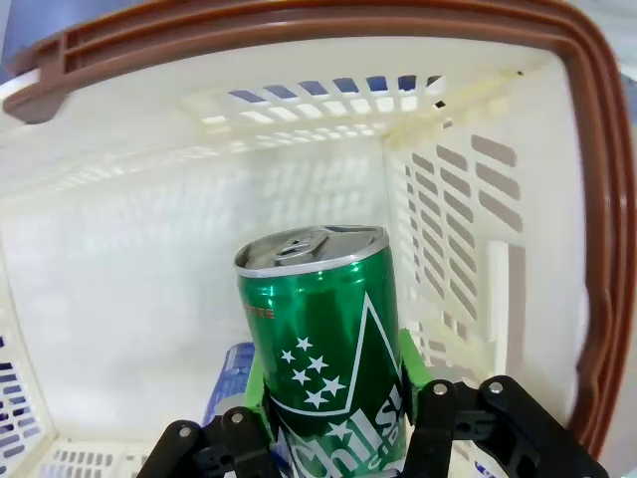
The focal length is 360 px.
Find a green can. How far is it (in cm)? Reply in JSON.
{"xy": [317, 289], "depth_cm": 9.6}
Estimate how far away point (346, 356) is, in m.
0.10
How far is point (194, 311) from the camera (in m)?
0.26
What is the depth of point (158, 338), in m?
0.26
